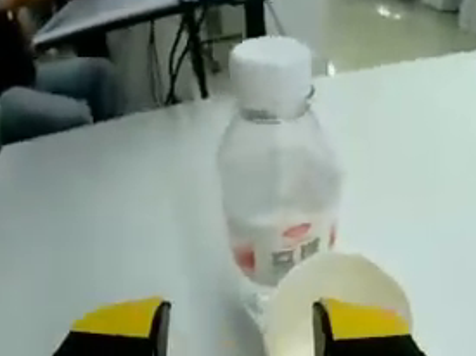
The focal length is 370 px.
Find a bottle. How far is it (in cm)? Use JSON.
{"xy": [277, 165], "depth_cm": 15.0}
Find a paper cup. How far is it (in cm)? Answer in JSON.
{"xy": [336, 275], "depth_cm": 16.6}
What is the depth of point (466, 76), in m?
0.50
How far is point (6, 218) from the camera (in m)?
0.34
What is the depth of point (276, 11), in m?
1.84
